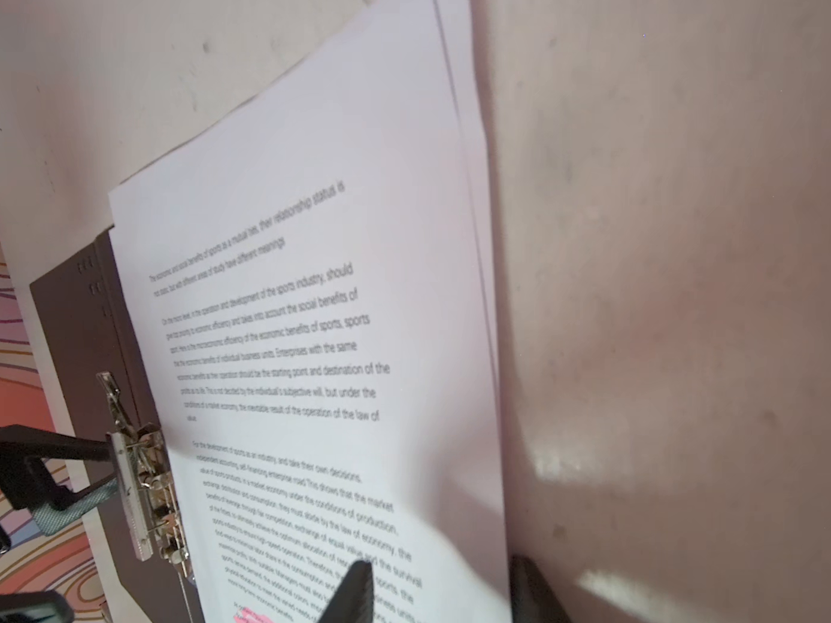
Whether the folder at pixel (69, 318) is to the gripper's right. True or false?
false

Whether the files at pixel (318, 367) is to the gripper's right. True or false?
false

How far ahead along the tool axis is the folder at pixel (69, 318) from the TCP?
Looks like 9.7 in.

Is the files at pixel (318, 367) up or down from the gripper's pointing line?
Go up.

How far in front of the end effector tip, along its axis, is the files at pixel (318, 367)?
1.9 in ahead.

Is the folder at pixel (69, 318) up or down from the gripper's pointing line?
Shift down.

